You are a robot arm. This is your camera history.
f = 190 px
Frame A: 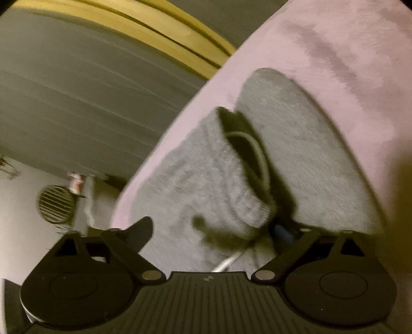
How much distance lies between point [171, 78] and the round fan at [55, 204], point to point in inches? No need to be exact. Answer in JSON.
{"answer_in": 73}
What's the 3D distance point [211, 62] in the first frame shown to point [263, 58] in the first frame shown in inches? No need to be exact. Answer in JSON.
{"answer_in": 33}
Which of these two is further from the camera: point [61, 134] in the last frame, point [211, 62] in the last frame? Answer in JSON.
{"answer": "point [61, 134] in the last frame"}
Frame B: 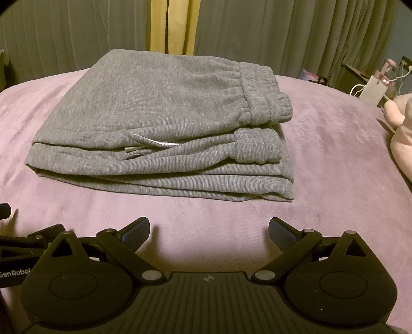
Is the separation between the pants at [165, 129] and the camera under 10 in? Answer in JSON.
{"answer": true}
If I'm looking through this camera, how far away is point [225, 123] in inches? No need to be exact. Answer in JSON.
{"answer_in": 8}
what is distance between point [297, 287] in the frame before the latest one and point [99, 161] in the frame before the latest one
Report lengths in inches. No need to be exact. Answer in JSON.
{"answer_in": 72}
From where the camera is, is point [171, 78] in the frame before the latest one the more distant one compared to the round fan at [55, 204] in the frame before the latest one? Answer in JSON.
{"answer": false}
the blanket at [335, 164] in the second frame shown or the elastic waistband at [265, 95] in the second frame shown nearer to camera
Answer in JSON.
{"answer": "elastic waistband"}
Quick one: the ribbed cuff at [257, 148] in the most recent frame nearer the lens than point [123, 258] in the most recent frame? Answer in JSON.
{"answer": false}
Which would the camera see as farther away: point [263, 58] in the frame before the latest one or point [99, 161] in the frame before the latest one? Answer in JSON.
{"answer": "point [99, 161] in the frame before the latest one"}
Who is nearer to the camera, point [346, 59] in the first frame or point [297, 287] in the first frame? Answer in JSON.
{"answer": "point [297, 287] in the first frame"}
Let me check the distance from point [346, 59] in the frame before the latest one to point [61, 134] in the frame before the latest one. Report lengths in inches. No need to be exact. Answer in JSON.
{"answer_in": 71}
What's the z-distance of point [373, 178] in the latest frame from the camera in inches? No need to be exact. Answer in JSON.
{"answer_in": 10}
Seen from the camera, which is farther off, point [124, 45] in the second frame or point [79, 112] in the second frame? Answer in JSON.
{"answer": "point [124, 45] in the second frame"}
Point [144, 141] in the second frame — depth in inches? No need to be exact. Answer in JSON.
{"answer_in": 7}
